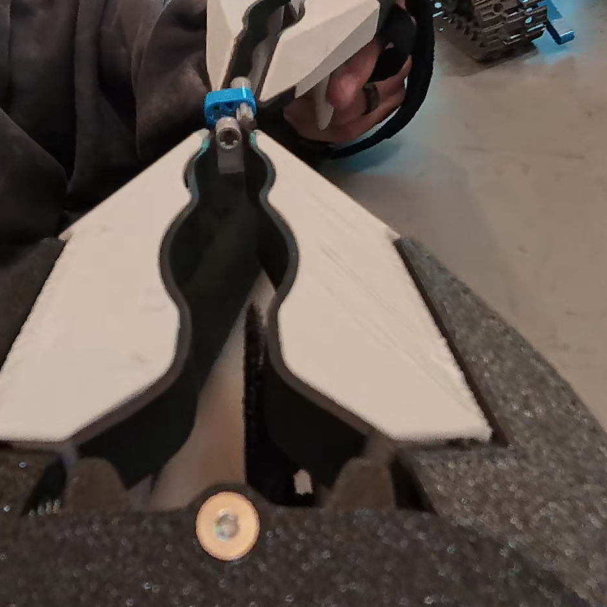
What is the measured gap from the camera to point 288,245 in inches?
3.71

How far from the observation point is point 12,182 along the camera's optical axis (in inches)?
14.55

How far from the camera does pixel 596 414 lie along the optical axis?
0.197 meters

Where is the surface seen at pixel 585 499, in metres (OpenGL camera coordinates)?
(0.029, -0.019, -0.068)

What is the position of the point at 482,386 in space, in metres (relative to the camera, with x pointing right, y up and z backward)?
(0.022, -0.009, -0.077)

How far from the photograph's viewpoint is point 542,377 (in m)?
0.079

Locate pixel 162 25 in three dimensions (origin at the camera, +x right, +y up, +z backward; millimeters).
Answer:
(-100, 197, -328)

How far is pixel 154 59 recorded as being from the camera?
0.337 m

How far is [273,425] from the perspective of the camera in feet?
0.267

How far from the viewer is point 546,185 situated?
0.259 metres

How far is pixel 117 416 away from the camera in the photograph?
0.068m

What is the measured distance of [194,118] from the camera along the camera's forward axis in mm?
347
